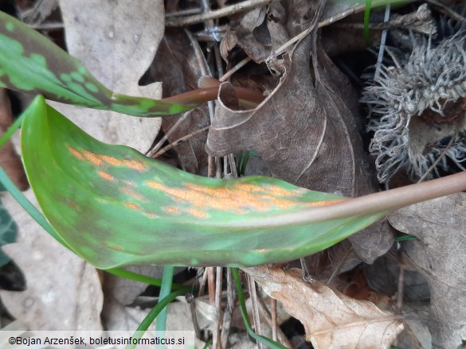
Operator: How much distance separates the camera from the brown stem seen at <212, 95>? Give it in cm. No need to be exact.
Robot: approximately 17 centimeters
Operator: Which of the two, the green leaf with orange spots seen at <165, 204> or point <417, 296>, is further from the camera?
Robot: point <417, 296>
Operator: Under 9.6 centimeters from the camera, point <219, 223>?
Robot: no
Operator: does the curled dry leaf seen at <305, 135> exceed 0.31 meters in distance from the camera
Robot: no
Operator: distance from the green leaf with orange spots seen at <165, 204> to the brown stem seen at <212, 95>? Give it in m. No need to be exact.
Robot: approximately 0.03 meters
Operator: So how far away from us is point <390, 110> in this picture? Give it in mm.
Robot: approximately 175 millimeters
